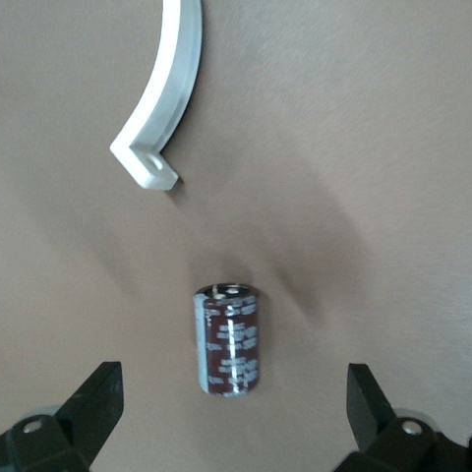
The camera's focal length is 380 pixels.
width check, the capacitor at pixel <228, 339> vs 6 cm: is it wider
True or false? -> False
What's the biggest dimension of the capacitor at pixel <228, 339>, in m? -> 0.052
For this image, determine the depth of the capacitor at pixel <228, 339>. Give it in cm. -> 17.0
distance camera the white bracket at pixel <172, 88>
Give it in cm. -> 16.3
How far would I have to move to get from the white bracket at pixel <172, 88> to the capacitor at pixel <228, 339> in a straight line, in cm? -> 11.2
